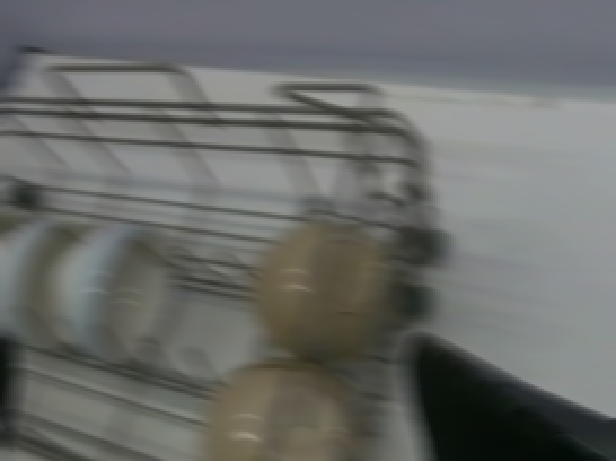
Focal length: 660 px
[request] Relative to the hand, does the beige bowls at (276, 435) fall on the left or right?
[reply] right
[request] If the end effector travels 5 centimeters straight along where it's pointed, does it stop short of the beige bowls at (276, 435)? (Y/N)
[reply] Y.
